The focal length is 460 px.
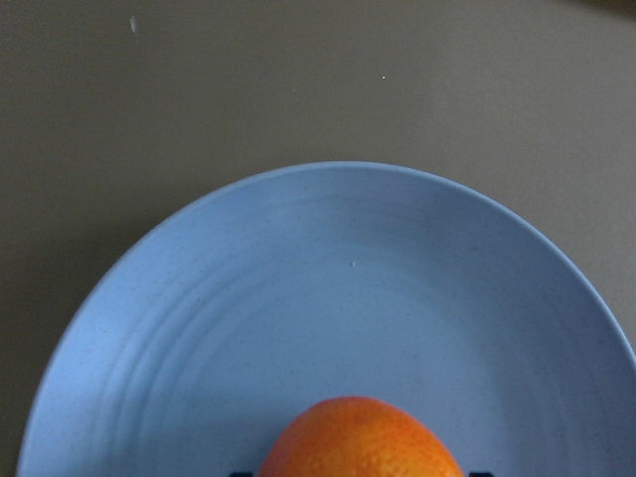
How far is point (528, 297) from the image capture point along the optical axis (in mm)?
192

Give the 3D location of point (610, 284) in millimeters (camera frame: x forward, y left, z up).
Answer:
(214, -136, -22)

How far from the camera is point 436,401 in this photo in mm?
191

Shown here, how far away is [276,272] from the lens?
0.20m

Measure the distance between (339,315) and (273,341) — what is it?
0.03 m

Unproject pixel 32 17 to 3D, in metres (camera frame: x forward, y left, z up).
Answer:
(0.223, 0.140, 0.107)

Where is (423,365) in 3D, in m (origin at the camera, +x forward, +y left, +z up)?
(0.194, -0.044, -0.054)

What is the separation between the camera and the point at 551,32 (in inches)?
9.71

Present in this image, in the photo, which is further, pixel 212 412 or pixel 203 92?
pixel 203 92

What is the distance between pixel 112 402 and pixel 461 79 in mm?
217

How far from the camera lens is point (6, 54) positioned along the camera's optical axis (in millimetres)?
217

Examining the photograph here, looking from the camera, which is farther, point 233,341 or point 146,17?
point 146,17

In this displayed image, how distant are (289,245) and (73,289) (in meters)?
0.09

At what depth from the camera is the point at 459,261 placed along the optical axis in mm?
196

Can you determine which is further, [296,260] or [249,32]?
[249,32]

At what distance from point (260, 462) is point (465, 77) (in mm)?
204

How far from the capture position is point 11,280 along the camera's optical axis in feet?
0.63

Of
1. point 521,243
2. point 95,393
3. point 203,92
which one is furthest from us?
point 203,92

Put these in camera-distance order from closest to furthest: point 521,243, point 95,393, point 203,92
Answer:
1. point 95,393
2. point 521,243
3. point 203,92

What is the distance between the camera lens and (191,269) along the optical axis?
7.17 inches

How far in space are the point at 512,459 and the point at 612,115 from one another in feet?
0.58

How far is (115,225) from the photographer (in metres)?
0.20

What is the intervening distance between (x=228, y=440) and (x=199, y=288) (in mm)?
61
